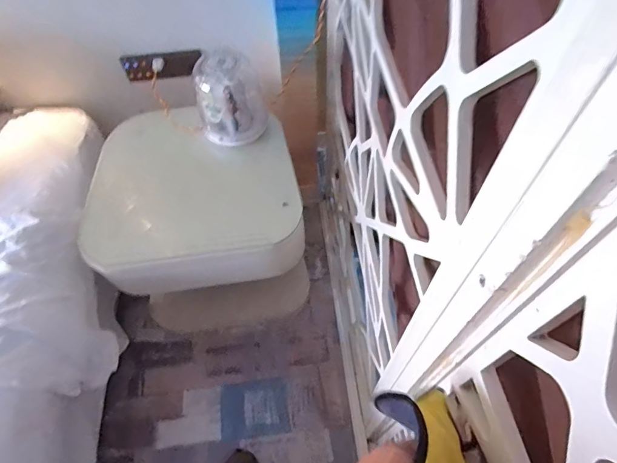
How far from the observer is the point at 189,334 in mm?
1395

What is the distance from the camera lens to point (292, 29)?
1.078m

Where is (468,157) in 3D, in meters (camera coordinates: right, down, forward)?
(0.158, -0.073, 0.390)

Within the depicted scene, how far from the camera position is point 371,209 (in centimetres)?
87.4

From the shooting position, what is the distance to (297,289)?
147.2cm

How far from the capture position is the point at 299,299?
1.455 metres

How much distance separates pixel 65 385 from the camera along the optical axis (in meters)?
0.917

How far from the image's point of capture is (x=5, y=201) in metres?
1.069

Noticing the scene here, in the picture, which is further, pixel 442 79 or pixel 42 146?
pixel 42 146

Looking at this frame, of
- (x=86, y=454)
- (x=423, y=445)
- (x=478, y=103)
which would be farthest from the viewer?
(x=86, y=454)

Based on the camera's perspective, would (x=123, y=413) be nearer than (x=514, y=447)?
No

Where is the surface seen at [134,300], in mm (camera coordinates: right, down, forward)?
(-634, 250, 1434)

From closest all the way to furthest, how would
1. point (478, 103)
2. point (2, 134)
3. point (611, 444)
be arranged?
point (611, 444) < point (478, 103) < point (2, 134)

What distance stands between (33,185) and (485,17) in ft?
3.997

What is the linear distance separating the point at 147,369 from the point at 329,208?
902mm

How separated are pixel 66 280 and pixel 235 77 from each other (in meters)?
0.641

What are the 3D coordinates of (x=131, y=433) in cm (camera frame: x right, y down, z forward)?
(-56.2, 64.1, 124.9)

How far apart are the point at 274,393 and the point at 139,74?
1.123 metres

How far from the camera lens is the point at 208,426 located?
4.087ft

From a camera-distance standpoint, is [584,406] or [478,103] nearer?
[584,406]

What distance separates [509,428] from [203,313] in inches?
48.20

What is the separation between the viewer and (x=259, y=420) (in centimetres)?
126.6

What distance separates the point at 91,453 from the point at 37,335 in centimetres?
38.8
